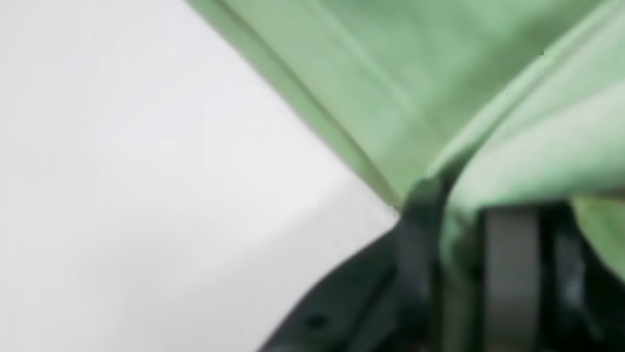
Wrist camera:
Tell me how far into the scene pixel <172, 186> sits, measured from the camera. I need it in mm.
Pixel <172, 186> sits about 239 millimeters away.

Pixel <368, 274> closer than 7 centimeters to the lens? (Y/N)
N.

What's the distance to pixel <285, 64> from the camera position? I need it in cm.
I'd say 19 centimeters.

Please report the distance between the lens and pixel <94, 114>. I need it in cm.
About 24 centimeters from the camera.

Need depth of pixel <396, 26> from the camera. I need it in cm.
I'd estimate 17 centimeters.

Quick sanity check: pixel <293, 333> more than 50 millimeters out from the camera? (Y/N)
Y.

